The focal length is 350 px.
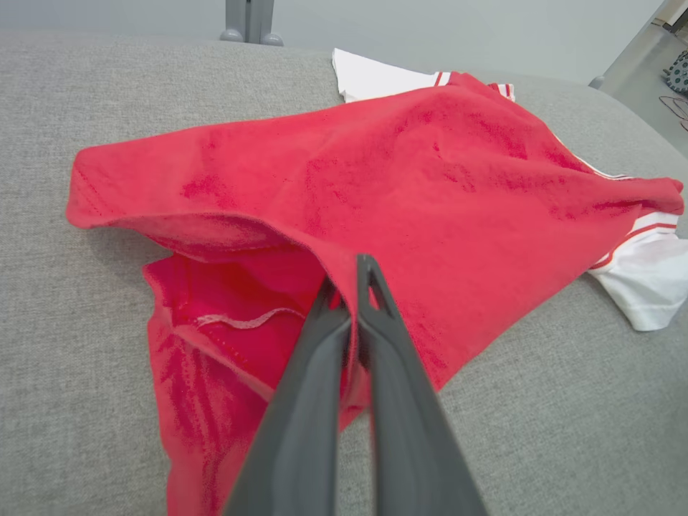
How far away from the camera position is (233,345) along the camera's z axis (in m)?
0.151

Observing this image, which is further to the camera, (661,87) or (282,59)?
(661,87)

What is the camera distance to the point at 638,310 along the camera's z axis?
0.765 feet

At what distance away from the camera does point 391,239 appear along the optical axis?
0.655 ft

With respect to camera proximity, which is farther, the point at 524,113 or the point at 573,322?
the point at 524,113

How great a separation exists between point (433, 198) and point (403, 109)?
0.218ft

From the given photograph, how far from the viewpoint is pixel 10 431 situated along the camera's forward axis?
0.123 meters

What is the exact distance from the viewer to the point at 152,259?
0.169m

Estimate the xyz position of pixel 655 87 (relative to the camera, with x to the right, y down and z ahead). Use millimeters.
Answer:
(1786, -979, 1911)

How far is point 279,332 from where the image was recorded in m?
0.157

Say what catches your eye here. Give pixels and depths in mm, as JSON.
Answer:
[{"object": "cloth", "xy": [383, 180], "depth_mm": 217}]

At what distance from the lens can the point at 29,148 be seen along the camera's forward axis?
18.6 cm

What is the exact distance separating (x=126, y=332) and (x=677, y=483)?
1.005 ft

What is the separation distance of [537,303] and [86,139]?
0.283 meters

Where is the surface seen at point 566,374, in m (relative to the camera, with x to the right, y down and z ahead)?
(0.129, 0.068, 0.203)

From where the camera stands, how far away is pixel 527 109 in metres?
0.386

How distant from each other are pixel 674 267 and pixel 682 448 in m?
0.115

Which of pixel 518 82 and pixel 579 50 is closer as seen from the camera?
pixel 518 82
